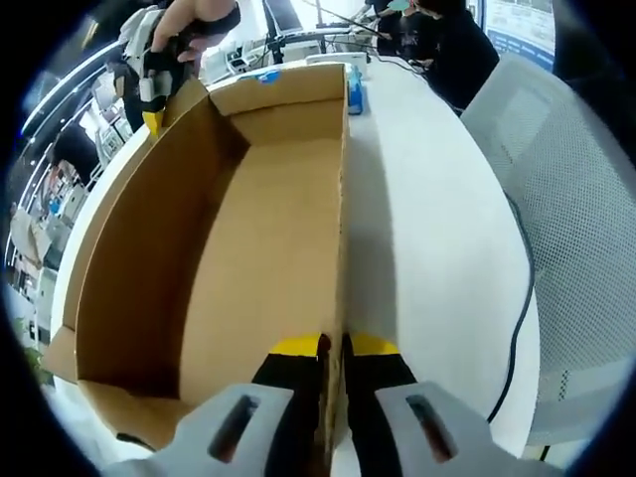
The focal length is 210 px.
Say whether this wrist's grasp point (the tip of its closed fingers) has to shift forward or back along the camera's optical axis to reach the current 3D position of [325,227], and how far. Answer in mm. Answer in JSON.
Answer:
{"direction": "forward", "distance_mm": 34}

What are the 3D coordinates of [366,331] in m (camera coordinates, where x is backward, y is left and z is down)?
(-0.122, -0.023, 0.056)

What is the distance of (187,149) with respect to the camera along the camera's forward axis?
0.493 feet

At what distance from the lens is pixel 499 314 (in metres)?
0.112

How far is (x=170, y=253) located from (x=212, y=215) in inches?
2.27

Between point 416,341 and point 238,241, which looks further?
point 238,241

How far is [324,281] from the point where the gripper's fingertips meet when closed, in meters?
0.027

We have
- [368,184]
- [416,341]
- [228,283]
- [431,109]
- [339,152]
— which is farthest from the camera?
[431,109]

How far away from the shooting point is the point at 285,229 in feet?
0.529

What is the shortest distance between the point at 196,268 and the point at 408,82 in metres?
0.477

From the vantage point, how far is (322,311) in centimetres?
12.8

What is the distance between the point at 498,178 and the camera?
18.7 cm

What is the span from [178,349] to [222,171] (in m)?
0.191

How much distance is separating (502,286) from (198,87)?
0.354 metres

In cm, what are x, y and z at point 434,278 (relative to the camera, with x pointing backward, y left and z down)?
(-13.3, -7.4, 2.6)

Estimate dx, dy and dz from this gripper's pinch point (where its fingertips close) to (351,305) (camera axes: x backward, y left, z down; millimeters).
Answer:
(-7, -16, -9)

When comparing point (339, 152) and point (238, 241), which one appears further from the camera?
point (339, 152)

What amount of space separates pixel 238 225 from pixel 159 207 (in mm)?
75

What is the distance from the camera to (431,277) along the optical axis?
0.134 m

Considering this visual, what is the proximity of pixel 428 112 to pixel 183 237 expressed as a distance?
350mm

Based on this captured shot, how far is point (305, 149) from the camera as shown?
211mm

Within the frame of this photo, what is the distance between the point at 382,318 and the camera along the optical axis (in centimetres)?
12.5

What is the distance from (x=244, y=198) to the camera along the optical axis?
0.185 m

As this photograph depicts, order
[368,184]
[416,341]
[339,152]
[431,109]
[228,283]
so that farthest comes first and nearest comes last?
[431,109], [339,152], [368,184], [228,283], [416,341]

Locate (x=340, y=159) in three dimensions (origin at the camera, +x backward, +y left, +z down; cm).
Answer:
(-19.6, -1.0, -8.1)

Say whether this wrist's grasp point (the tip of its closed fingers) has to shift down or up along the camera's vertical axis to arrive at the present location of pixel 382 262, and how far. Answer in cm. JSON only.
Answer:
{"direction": "up", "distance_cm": 3.6}

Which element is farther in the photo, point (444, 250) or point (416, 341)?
point (444, 250)
